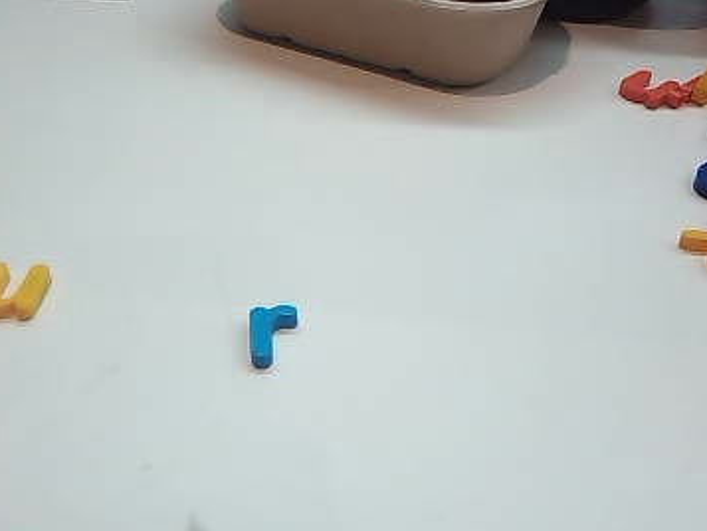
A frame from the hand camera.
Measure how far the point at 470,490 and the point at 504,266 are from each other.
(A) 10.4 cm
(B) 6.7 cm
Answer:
(A) 10.4 cm
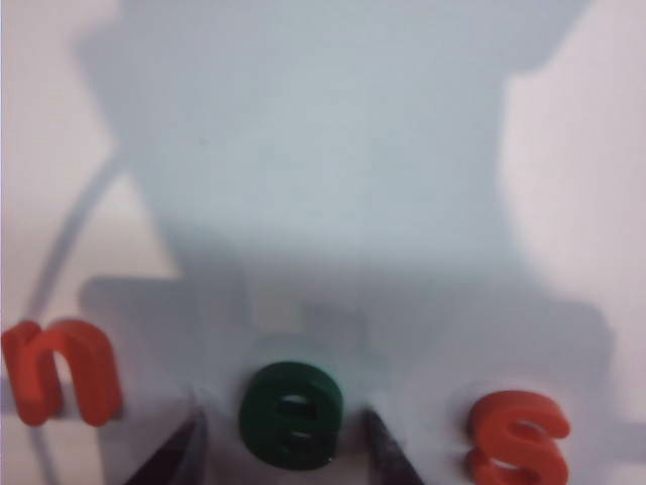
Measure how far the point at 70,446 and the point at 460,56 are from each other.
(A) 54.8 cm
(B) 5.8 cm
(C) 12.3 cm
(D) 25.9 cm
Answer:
(C) 12.3 cm
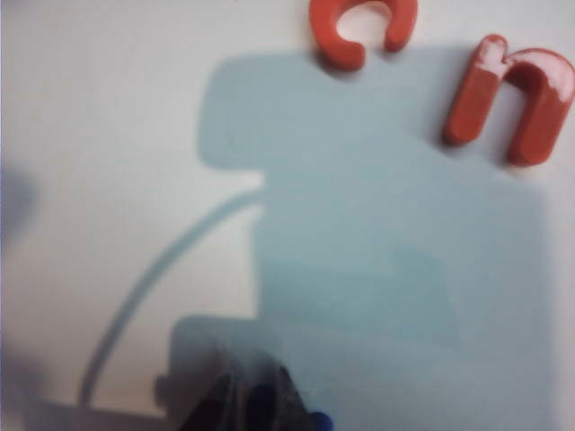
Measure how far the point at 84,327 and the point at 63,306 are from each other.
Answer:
0.8 cm
